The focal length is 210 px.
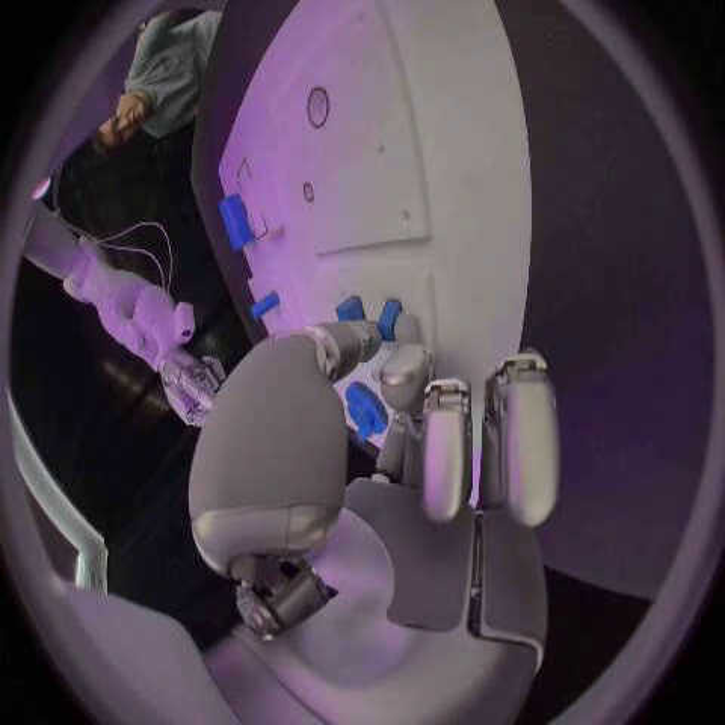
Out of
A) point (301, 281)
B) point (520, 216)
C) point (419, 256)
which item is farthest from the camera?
point (301, 281)

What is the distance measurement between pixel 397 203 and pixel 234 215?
0.731 ft

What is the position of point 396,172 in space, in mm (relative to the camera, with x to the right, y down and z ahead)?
(16, -80, 89)

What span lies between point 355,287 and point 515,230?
0.373 feet

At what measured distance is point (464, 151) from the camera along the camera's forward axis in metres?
0.07

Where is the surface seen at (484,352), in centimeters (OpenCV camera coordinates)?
(7.4, -0.5, 11.5)

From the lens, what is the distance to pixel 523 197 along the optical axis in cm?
6.3

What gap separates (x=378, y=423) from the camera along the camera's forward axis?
0.23 m

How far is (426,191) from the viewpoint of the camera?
89mm

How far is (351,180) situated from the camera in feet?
0.35

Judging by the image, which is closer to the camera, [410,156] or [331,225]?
[410,156]

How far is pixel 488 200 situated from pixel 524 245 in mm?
24

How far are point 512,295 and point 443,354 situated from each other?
5.9 centimetres

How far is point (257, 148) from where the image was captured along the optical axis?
0.448ft

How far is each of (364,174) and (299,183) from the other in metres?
0.07

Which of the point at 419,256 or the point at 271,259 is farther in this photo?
the point at 271,259

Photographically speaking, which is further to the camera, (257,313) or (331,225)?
(257,313)

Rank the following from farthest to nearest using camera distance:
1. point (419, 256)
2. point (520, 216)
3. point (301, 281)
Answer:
point (301, 281)
point (419, 256)
point (520, 216)

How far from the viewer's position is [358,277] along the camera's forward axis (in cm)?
14.9

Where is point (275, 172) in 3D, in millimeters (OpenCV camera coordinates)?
(-81, -138, 145)

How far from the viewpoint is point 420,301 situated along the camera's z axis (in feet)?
0.41

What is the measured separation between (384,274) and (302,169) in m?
0.09

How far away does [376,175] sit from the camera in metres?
0.10
